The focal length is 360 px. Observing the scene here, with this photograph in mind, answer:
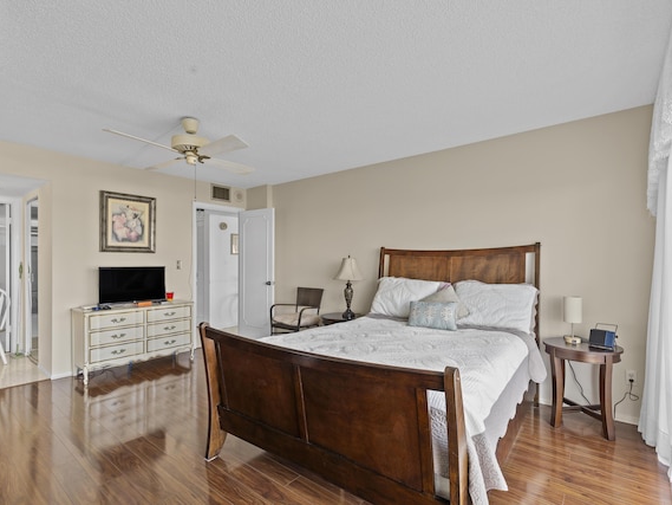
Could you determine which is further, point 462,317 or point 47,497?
point 462,317

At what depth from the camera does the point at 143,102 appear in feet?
9.17

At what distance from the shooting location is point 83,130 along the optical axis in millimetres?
3428

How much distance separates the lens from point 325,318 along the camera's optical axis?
4.49m

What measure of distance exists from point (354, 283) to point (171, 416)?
254 centimetres

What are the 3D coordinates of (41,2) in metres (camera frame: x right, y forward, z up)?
(-1.42, 1.76, 1.20)

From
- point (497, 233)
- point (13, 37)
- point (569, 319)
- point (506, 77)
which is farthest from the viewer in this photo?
point (497, 233)

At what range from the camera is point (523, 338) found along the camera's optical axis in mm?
2930

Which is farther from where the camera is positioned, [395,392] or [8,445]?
[8,445]

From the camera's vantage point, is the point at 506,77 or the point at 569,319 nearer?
the point at 506,77

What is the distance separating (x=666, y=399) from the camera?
234 centimetres

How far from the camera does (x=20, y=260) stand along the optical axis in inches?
192

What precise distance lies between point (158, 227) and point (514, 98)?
4.50 meters

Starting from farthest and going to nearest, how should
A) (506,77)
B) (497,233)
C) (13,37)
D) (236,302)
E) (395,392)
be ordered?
(236,302)
(497,233)
(506,77)
(13,37)
(395,392)

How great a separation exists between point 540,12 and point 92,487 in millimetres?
3554

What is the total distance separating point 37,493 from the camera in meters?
2.04

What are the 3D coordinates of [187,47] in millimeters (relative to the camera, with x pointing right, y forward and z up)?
(-866, 2122, 1189)

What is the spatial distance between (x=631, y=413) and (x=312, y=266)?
3.77 meters

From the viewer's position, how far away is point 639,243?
9.58ft

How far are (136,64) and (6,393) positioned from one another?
349cm

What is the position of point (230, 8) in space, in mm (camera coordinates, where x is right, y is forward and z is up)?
(-522, 1810, 1209)

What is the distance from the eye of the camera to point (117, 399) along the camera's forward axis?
11.4ft

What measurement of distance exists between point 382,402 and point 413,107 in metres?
2.31
